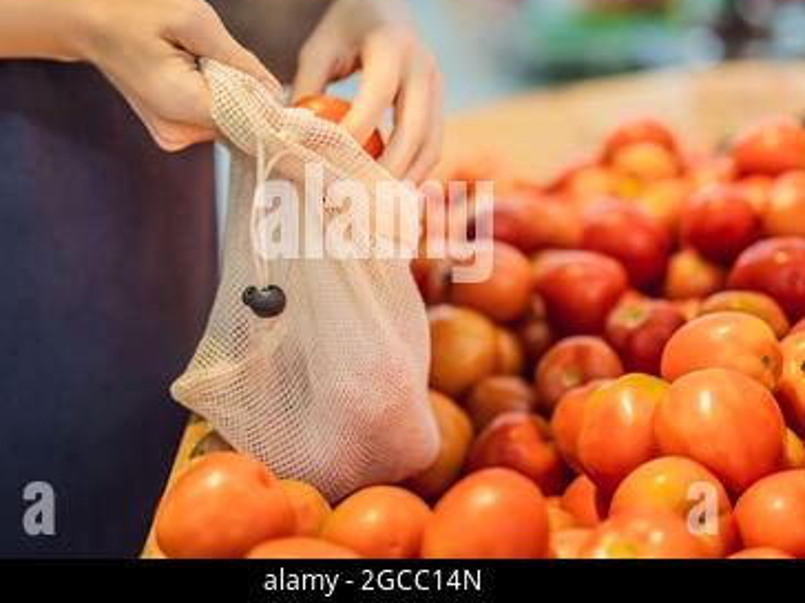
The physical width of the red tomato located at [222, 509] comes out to 6 cm.
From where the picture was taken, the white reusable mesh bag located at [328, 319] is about 120 cm away.
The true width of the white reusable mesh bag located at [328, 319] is 16 cm.
